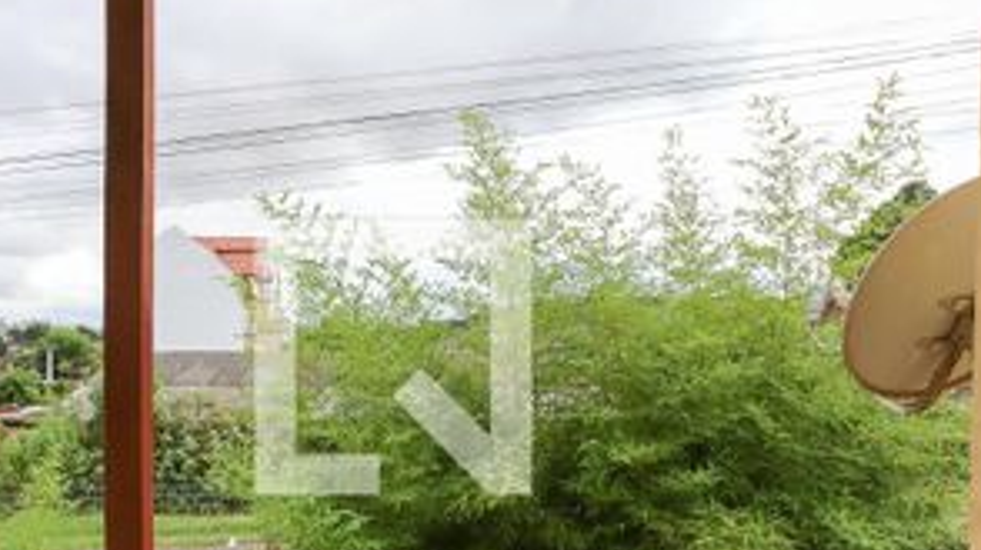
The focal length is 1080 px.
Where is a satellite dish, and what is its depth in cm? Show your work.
Location: (919, 305)
Opposite edges: (892, 401), (959, 188)
Span in the image = √((959 - 892)² + (401 - 188)²) = 223 px
True span ≈ 60.0 cm
Distance = focal length · true span / span in the image = 1080 · 60.0 / 223 = 290.6 cm
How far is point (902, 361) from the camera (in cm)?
297.1
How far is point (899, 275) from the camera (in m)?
2.88
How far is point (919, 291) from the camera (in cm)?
285.7
